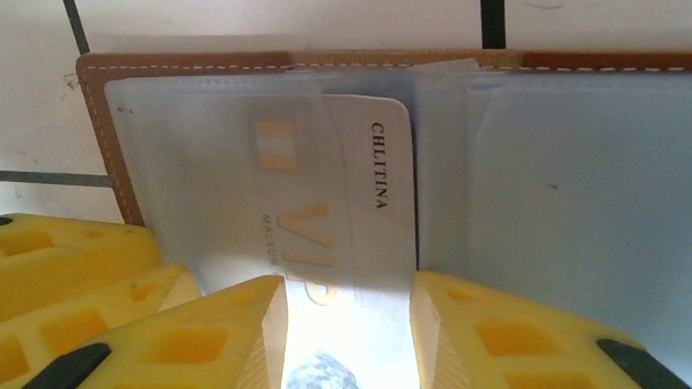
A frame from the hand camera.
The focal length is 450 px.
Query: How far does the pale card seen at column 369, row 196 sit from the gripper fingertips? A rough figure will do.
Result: approx. 2 centimeters
